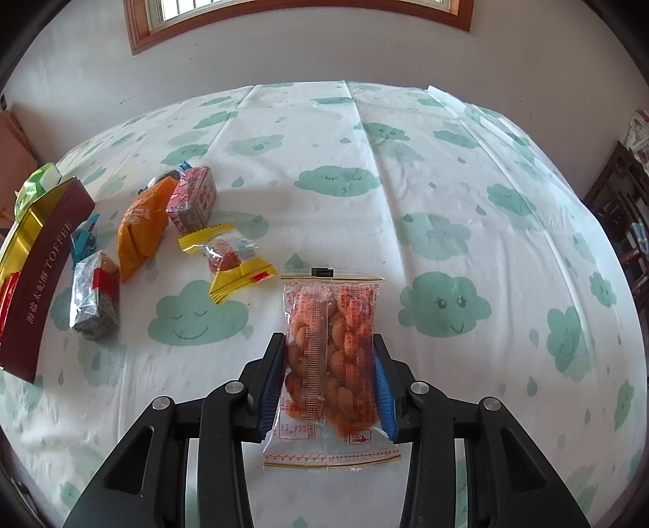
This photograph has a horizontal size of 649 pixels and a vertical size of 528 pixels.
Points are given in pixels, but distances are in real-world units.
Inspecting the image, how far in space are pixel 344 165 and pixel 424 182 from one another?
7.5cm

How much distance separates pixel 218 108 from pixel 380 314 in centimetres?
41.0

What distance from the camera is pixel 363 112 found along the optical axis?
0.29m

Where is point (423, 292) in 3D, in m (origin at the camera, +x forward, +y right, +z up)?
(0.147, 0.061, -0.011)

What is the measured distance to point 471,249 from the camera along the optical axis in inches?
6.51

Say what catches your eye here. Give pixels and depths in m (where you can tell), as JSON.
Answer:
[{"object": "clear peanut packet", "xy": [331, 309]}, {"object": "orange packet", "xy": [142, 232], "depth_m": 0.144}, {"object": "yellow-wrapped candy", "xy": [229, 260], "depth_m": 0.133}, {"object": "pink box", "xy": [197, 199], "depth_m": 0.154}, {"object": "grey sesame block", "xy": [95, 301]}, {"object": "blue wrapper", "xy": [83, 240]}]

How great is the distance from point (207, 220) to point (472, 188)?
0.24m

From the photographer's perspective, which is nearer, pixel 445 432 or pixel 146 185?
pixel 445 432

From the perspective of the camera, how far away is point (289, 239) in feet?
0.55

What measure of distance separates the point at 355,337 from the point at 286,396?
0.133 ft

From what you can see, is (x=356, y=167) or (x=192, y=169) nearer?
(x=192, y=169)

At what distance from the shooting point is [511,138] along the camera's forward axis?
0.821 ft

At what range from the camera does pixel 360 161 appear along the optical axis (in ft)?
0.72

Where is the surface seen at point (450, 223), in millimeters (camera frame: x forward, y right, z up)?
(179, 100, 41)

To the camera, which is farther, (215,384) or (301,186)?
(301,186)

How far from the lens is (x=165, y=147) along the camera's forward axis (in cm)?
25.9

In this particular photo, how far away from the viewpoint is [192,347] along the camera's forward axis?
12.7 centimetres

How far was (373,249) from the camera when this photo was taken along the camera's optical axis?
0.536 feet
